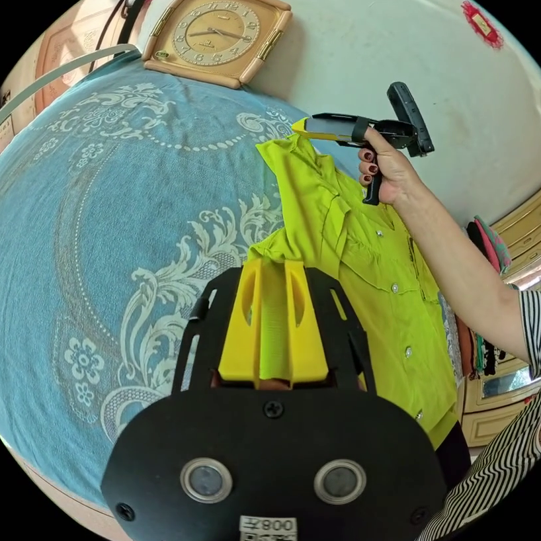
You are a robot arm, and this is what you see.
Question: depth of the spot at pixel x=244, y=204
Use inches. Answer in a sentence.
Answer: The range from the camera to the spot at pixel x=244, y=204 is 10.0 inches.

Question: So how far away from us is the spot at pixel x=118, y=350 in this picture? Use inches. Answer in a sentence.
Answer: The camera is separated from the spot at pixel x=118, y=350 by 4.8 inches.

Question: What's the z-distance of the spot at pixel x=130, y=338 from the camera? Use inches. Answer in a sentence.
Answer: The spot at pixel x=130, y=338 appears at a camera distance of 5.2 inches.

Question: Of the spot at pixel x=186, y=234 and the spot at pixel x=315, y=381, which has the smaller depth? Answer in a sentence.
Answer: Between the spot at pixel x=186, y=234 and the spot at pixel x=315, y=381, the one more in the foreground is the spot at pixel x=315, y=381.

Question: Distance between the spot at pixel x=244, y=204 and the spot at pixel x=118, y=350 please
Use inches. Answer in a sentence.
Answer: The direct distance between the spot at pixel x=244, y=204 and the spot at pixel x=118, y=350 works out to 9.2 inches.

Question: The spot at pixel x=211, y=223: more than 20 inches from the lens or not? True or false?
Answer: False

Question: The spot at pixel x=231, y=259 is how far from the camera? Use inches. Answer in a sentence.
Answer: In camera coordinates, the spot at pixel x=231, y=259 has a depth of 8.4 inches.

